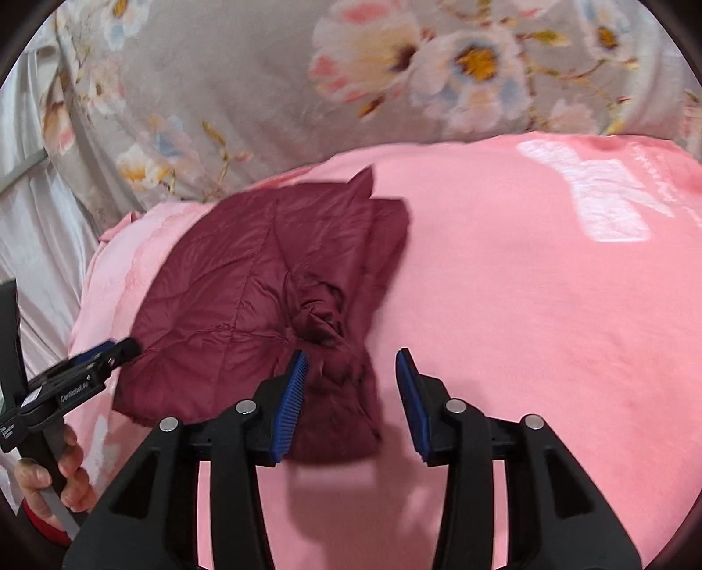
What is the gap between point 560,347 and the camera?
0.141 m

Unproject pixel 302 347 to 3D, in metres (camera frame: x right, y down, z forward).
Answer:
(-0.025, 0.034, 0.140)

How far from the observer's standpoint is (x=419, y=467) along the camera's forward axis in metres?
0.131

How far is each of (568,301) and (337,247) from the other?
18.5 cm

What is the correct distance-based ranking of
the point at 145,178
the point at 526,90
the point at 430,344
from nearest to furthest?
the point at 430,344, the point at 526,90, the point at 145,178

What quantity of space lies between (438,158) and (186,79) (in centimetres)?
44.4

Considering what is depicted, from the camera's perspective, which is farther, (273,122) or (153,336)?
(273,122)

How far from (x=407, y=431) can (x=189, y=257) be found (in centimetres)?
23.1

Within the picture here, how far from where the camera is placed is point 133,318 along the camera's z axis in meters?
0.336

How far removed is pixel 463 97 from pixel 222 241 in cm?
41.5

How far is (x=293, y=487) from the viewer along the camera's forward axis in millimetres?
133

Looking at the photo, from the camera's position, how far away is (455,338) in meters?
0.182

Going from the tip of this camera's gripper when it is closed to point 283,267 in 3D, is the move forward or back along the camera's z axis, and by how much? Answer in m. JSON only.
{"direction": "forward", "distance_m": 0.043}

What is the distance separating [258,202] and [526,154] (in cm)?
40.8

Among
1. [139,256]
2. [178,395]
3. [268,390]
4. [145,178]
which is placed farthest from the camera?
[145,178]

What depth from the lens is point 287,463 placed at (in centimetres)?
14.5

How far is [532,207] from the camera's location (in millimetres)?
241

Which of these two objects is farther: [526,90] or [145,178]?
[145,178]

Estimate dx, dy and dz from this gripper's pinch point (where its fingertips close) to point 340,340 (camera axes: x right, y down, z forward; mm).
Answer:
(-6, -8, 5)

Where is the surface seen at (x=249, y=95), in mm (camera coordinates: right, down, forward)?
(-164, -305, 336)

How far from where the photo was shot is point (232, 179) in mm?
502

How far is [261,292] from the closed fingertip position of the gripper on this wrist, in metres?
0.072

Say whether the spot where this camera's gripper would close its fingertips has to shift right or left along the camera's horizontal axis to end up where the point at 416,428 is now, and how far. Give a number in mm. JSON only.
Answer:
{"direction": "right", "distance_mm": 20}

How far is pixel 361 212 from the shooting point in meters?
0.192

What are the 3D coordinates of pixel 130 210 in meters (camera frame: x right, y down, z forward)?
(-0.605, -0.203, 0.538)

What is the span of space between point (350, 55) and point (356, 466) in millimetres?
464

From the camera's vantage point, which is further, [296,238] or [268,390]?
[296,238]
